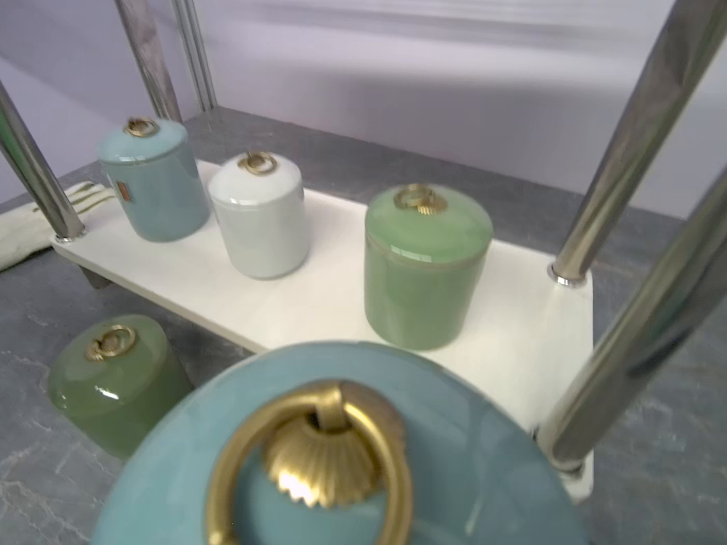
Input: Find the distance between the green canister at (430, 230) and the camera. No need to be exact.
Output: roughly 21 cm
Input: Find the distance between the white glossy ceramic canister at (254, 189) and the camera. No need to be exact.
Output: roughly 26 cm
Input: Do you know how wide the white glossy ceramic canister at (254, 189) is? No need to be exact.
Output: roughly 7 cm
